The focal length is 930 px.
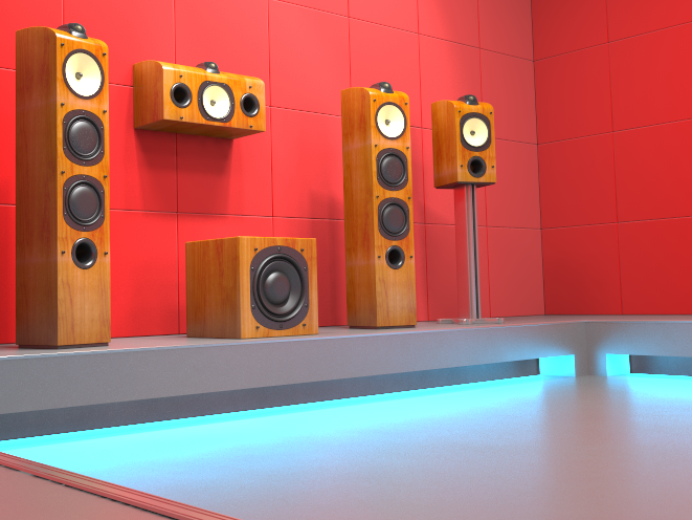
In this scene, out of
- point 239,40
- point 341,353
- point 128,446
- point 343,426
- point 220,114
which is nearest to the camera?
point 128,446

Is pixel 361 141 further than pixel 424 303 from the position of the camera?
No

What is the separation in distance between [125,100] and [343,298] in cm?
141

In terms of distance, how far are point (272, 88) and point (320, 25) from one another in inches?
17.9

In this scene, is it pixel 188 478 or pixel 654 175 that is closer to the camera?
pixel 188 478

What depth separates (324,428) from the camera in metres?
2.80

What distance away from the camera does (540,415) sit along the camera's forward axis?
2982 millimetres

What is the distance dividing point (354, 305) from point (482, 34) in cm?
205

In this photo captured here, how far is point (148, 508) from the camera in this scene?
2.10 feet

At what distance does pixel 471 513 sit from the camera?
5.56 ft

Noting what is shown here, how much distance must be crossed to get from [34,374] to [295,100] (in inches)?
83.1

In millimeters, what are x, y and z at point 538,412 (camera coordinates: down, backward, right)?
(493, -3059, 623)

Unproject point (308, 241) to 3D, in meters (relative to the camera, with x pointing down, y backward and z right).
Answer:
(-0.07, -3.47, -0.14)

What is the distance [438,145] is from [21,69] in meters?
2.05

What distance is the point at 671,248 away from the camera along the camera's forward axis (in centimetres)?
490

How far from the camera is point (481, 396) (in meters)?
3.55

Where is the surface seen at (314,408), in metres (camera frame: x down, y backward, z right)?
(0.52, -3.29, -0.11)

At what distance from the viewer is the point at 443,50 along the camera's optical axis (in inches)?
196

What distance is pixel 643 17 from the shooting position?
501 cm

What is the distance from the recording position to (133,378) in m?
2.75

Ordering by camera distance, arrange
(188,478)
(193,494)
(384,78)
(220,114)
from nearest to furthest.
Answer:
1. (193,494)
2. (188,478)
3. (220,114)
4. (384,78)

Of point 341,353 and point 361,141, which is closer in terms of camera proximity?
point 341,353

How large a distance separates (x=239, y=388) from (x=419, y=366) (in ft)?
2.79
